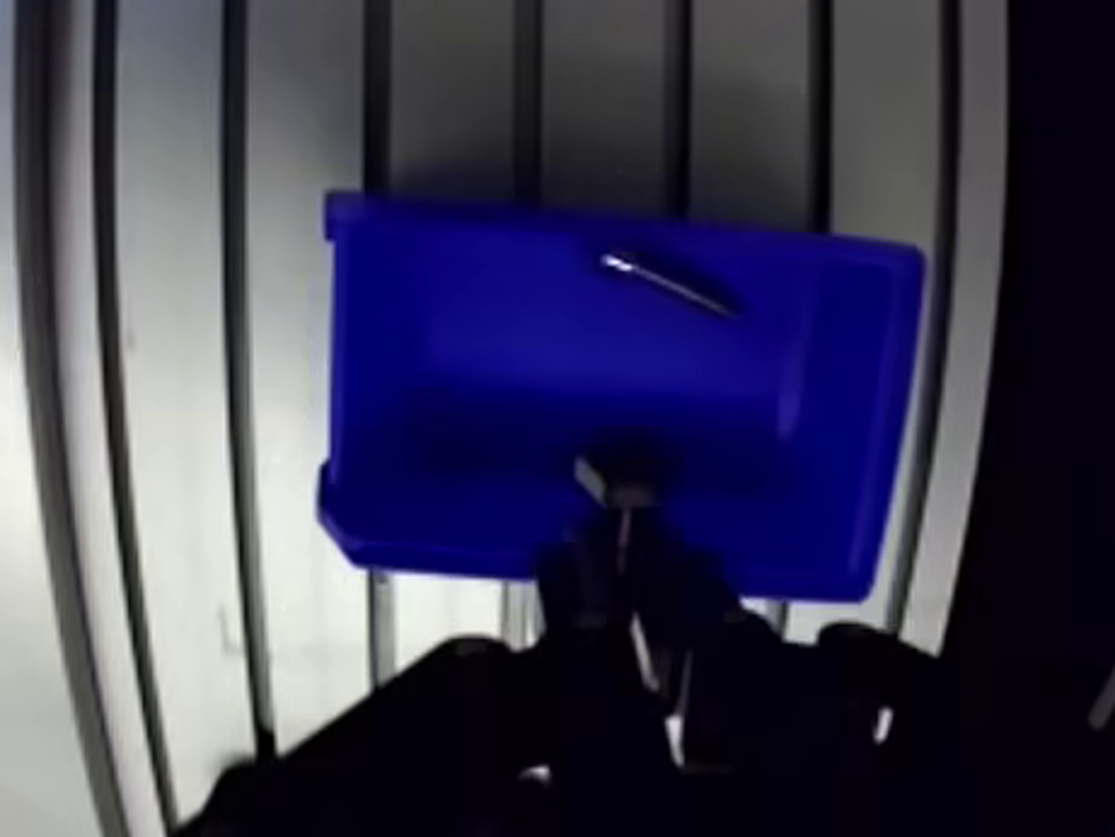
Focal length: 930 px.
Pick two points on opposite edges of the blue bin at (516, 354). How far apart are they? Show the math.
Real size ≈ 16.9 cm
Edges: (332, 378), (903, 426)
Size in pixels = √((903 − 332)² + (426 − 378)²) = 573 px
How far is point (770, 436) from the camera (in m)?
0.311
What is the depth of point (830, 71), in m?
0.278
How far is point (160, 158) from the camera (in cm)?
30.1
